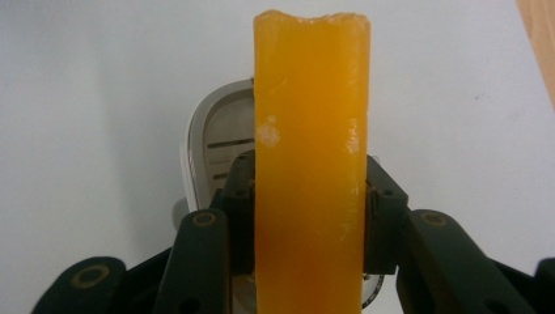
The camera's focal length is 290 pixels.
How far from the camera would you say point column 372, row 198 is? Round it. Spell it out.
Eight centimetres.
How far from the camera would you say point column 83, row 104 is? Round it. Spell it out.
Nineteen centimetres.
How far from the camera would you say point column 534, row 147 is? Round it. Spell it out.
Twenty centimetres.
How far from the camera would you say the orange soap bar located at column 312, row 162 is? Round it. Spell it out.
Seven centimetres.
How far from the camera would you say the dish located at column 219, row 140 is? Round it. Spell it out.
Fourteen centimetres.
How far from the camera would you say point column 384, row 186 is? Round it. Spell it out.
Eight centimetres.
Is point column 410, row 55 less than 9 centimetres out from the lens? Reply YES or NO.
NO.
